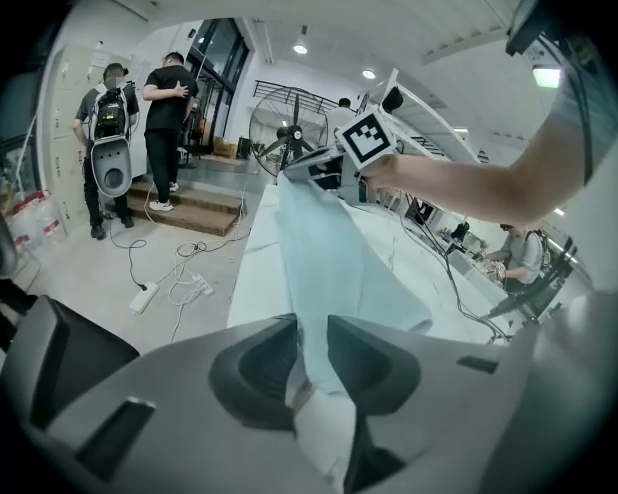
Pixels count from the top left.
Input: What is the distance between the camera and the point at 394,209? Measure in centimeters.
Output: 444.1 cm.
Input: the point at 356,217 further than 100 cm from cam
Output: No.
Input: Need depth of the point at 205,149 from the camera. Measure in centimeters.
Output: 382.2 cm.
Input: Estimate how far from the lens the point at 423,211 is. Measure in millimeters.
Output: 2550 mm.
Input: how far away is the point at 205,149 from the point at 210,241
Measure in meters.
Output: 4.697 m.
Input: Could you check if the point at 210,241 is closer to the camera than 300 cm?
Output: Yes.
